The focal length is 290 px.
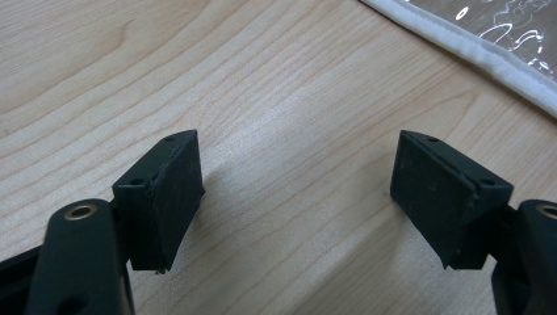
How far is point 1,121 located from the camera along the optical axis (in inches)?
4.63

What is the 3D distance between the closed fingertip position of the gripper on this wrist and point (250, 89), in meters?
0.036

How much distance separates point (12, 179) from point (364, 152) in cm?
13.6

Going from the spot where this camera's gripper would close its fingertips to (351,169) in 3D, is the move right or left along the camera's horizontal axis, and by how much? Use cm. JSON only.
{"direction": "right", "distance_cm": 2.4}

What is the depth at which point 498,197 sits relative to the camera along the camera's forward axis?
0.207ft

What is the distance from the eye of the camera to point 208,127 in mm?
119

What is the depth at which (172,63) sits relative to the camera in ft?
0.433

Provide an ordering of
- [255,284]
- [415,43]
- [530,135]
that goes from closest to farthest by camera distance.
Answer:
[255,284] → [530,135] → [415,43]

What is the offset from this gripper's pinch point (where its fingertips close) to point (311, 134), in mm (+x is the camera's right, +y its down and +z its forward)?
(9, -5, 10)

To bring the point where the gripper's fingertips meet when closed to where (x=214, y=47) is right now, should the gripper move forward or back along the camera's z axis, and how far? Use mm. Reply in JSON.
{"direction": "forward", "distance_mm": 29}

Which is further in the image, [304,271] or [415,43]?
[415,43]

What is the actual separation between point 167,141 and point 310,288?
6.6cm

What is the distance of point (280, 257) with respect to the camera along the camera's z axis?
3.84 inches

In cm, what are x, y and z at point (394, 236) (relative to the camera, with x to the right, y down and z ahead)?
(4.1, 2.8, 10.1)

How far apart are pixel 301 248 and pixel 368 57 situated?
0.094m

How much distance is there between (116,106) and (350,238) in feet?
0.360

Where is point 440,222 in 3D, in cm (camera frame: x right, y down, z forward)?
(4.2, 1.7, 7.3)

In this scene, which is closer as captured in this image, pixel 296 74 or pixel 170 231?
pixel 170 231

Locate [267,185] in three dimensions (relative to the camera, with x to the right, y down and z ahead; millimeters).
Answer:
(-4, 11, 109)

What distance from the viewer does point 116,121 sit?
4.68 inches

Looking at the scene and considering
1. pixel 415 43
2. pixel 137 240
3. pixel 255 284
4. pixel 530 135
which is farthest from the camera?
pixel 415 43

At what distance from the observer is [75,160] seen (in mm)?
111

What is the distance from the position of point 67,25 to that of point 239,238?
0.449 ft

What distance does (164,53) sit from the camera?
135 millimetres

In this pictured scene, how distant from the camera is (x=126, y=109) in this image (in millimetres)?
121

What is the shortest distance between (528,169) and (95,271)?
14.5cm

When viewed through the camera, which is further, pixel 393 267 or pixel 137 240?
pixel 393 267
